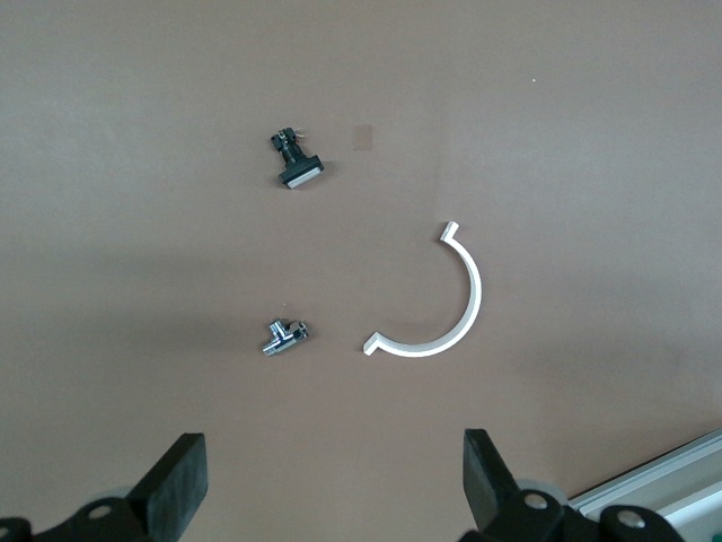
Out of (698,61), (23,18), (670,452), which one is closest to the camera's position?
(23,18)

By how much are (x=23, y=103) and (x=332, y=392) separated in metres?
0.499

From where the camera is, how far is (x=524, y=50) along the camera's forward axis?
1.672ft

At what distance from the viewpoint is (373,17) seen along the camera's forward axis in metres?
0.498

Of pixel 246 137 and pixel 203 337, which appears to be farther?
pixel 203 337

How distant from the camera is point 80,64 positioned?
49.4cm

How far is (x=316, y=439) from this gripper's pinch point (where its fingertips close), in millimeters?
445

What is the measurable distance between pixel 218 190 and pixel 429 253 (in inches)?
10.51

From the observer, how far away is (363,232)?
537 millimetres

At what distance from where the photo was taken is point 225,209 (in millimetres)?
526

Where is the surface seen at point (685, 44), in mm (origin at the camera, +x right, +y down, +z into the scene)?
(381, -274, 515)

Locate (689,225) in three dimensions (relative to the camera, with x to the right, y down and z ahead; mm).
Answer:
(414, -64, 551)

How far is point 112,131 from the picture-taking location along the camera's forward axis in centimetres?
50.7

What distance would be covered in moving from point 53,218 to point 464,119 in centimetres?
50.6

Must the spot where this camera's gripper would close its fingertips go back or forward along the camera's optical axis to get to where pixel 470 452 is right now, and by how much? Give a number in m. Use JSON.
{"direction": "back", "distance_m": 0.026}

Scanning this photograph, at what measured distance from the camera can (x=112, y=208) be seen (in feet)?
1.709

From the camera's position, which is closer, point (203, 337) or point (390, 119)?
point (390, 119)

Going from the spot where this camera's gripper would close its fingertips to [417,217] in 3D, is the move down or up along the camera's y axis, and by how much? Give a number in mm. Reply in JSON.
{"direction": "up", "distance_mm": 134}

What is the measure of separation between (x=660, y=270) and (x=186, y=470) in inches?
24.10

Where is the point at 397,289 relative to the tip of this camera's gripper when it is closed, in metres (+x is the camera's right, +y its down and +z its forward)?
(0.052, -0.045, 0.386)

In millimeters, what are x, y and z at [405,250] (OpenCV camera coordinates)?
(51, -32, 542)

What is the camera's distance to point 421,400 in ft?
1.885

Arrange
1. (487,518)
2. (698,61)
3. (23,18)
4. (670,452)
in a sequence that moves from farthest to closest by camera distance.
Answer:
(670,452), (698,61), (23,18), (487,518)

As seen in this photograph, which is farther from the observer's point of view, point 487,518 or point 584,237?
point 584,237

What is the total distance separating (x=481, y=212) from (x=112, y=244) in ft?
1.483

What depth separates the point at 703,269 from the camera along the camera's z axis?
560 millimetres

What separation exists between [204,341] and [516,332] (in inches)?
15.69
